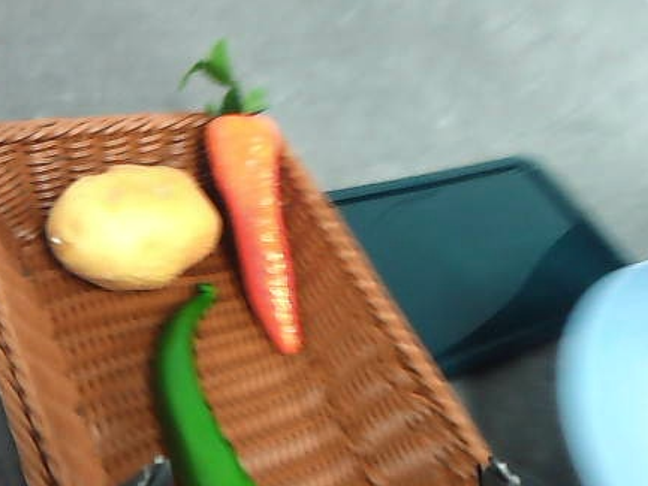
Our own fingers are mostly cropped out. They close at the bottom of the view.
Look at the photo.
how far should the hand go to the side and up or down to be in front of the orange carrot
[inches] Left: 1.6 inches, up: 0.1 inches.
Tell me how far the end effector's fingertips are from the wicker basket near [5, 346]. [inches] Roughly 8.2 inches.
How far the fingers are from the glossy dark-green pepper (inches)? Roughly 7.5 inches.
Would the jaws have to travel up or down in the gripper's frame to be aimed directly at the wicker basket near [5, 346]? Down.
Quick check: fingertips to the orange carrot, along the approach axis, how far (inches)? Roughly 10.2 inches.
